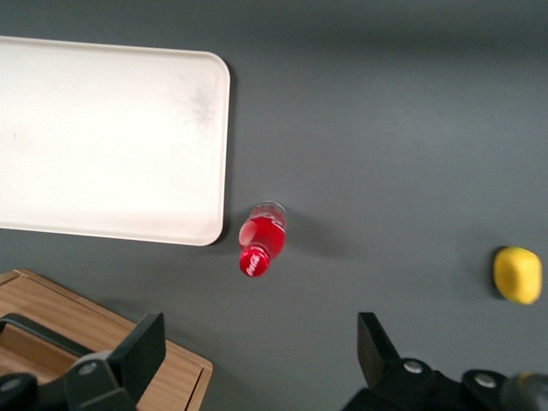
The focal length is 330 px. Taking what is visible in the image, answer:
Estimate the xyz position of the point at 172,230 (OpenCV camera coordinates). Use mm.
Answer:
(-153, 36, 479)

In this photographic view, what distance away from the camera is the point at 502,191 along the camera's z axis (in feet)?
1.507

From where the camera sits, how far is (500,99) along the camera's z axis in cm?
43.7

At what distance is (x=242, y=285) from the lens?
492mm

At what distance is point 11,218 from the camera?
18.97 inches

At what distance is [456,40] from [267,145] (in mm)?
282

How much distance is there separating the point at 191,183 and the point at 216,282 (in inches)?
5.98

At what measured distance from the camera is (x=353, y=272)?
48.5cm

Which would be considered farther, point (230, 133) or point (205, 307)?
point (205, 307)

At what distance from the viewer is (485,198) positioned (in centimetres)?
46.1

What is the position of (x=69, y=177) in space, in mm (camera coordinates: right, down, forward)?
(-298, -41, 469)

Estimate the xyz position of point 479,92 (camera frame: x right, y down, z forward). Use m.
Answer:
(0.270, -0.152, 0.436)

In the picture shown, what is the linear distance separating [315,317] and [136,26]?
0.477 meters

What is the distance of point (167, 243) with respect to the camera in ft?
1.586

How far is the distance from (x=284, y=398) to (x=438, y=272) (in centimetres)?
31.2

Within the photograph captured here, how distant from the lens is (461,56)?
0.429m

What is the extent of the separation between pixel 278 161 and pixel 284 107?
7.3 centimetres

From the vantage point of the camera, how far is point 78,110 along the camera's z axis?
1.482 ft

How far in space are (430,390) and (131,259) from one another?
1.572ft

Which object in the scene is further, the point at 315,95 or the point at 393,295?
the point at 393,295

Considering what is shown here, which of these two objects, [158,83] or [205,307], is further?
[205,307]
